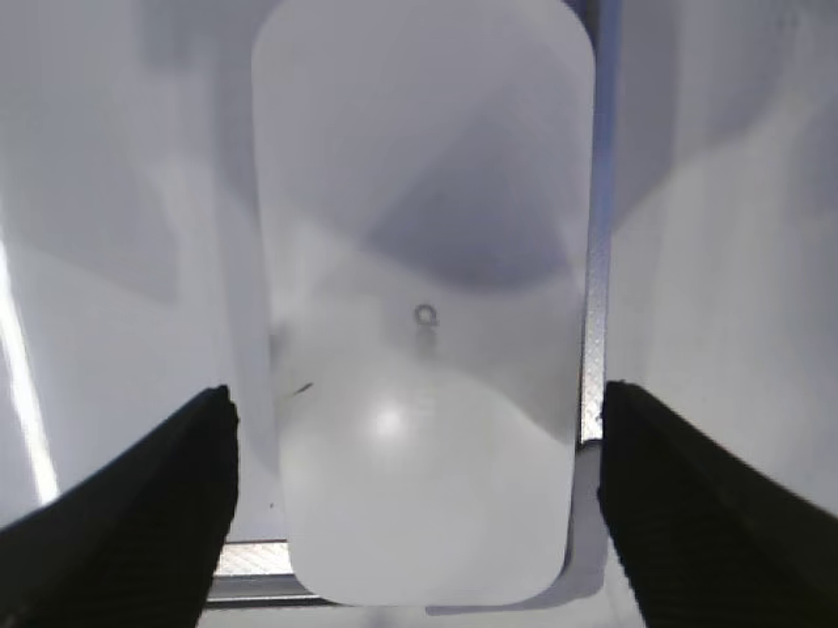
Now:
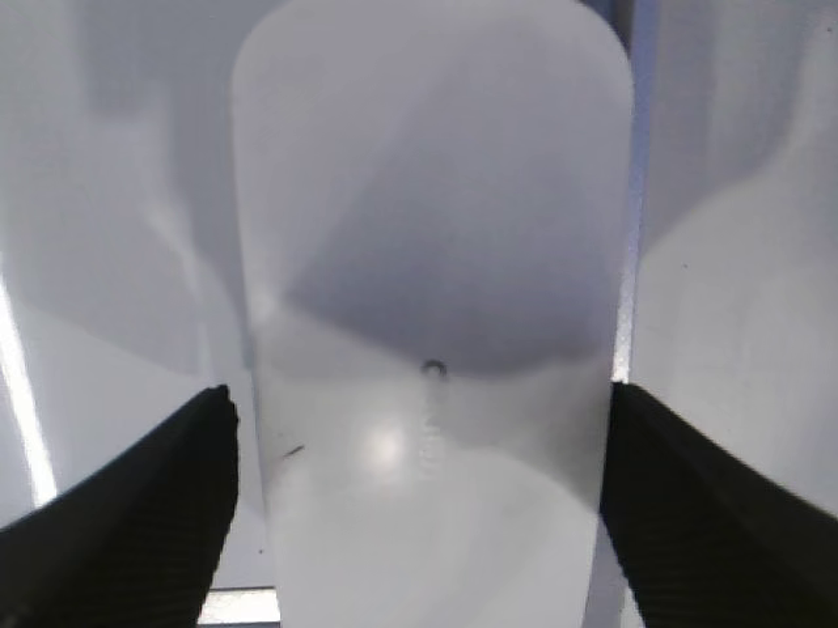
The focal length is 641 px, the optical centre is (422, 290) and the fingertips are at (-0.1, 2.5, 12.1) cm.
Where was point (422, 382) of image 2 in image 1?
[414, 327]
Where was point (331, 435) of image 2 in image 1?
[336, 375]
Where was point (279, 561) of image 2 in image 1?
[290, 506]
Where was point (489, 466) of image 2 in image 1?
[475, 406]
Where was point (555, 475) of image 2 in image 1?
[535, 414]
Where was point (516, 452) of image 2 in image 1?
[499, 387]
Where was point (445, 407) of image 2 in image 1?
[436, 349]
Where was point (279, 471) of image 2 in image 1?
[290, 409]
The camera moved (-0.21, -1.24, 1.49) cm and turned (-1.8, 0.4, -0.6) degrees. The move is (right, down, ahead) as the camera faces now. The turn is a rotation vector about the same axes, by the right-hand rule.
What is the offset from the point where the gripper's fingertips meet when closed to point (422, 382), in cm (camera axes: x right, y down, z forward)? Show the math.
Match in image 1: (414, 327)
Lens distortion: small
With the camera's turn undone = (414, 327) rotated by (1.8, -0.4, 0.6) degrees = (409, 307)
Parallax in y = 307 - 382 = -75 px
Pixels from centre = 307 - 290 = 17 px
Depth = (focal length * move down - pixels from centre * move ahead) / parallax = (641 * (-1.24) - 17 * 1.49) / (-75) = (-794.84 - 25.33) / (-75) = -820.17 / (-75) = 10.9 cm
Right of the camera = (x - centre x) * depth / focal length = (422 - 422) * 10.9 / 641 = 0.0 cm
Down from the camera = (y - centre y) * depth / focal length = (382 - 290) * 10.9 / 641 = 1.6 cm
Offset = (right, down, depth) - fingertips = (0.0, 1.6, 10.9) - (-0.1, 2.5, 12.1) = (0.1, -0.9, -1.2) cm
Between the fingers? maybe
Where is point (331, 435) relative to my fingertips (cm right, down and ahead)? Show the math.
Match in image 1: (336, 375)
Lens distortion: small
With the camera's turn undone = (336, 375) rotated by (1.8, -0.4, 0.6) degrees = (331, 354)
Parallax in y = 354 - 435 = -81 px
Pixels from centre = 354 - 290 = 64 px
Depth = (focal length * move down - pixels from centre * move ahead) / parallax = (641 * (-1.24) - 64 * 1.49) / (-81) = (-794.84 - 95.36) / (-81) = -890.2 / (-81) = 11.0 cm
Right of the camera = (x - centre x) * depth / focal length = (331 - 422) * 11.0 / 641 = -1.6 cm
Down from the camera = (y - centre y) * depth / focal length = (435 - 290) * 11.0 / 641 = 2.5 cm
Offset = (right, down, depth) - fingertips = (-1.6, 2.5, 11.0) - (-0.1, 2.5, 12.1) = (-1.5, 0.0, -1.1) cm
Between the fingers? yes
